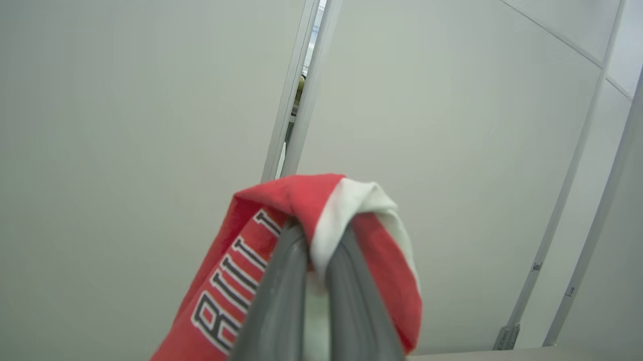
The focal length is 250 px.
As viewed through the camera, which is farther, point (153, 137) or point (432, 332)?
point (432, 332)

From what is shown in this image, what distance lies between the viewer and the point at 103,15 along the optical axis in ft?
1.398

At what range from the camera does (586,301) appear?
768mm

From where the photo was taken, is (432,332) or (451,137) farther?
(432,332)

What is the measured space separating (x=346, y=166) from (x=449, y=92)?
0.362 meters

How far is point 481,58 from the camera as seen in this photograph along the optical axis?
683 millimetres

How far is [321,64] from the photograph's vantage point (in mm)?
564

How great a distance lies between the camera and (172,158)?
1.677 ft

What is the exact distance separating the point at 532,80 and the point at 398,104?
1.670 ft

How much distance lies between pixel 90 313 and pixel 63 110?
17.09 inches

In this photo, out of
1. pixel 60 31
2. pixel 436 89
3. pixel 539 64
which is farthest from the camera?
pixel 539 64

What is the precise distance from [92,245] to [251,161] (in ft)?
1.216

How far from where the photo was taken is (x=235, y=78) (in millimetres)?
521

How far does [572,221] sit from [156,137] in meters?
1.328

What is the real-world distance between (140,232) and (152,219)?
3.8cm

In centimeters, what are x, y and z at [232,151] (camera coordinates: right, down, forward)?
(-19.3, -6.2, 54.8)

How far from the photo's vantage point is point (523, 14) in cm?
69.5

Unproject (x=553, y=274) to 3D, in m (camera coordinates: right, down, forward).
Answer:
(0.883, 0.358, 0.875)

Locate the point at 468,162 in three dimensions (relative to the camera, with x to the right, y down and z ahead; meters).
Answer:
(0.461, -0.052, 0.747)

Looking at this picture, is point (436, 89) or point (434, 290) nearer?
point (436, 89)

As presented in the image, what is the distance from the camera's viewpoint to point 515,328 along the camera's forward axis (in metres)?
0.944

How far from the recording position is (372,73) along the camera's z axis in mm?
603

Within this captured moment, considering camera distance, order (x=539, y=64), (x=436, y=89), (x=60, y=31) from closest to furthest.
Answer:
(x=60, y=31) < (x=436, y=89) < (x=539, y=64)
